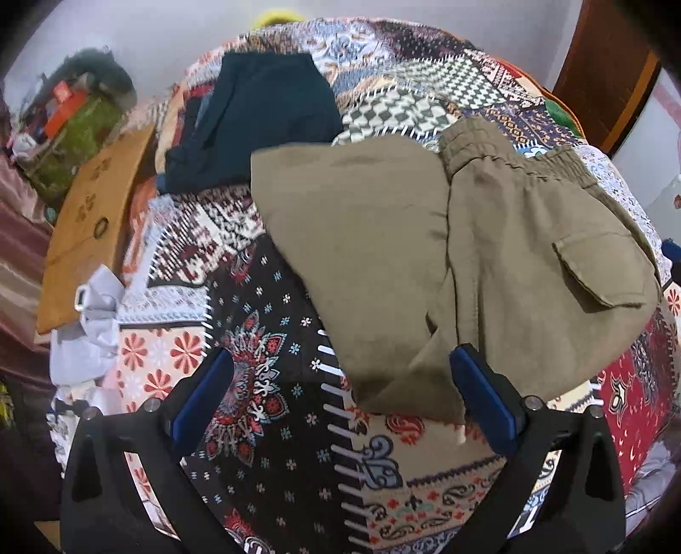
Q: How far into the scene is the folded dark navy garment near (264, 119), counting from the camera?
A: about 303 mm
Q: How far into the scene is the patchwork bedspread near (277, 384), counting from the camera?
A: about 129 mm
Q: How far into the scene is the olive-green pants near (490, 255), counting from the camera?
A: about 117 mm
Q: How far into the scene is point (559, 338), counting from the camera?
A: about 90 mm
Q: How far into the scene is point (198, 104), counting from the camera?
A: about 350 mm
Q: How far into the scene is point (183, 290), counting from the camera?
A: about 243 mm
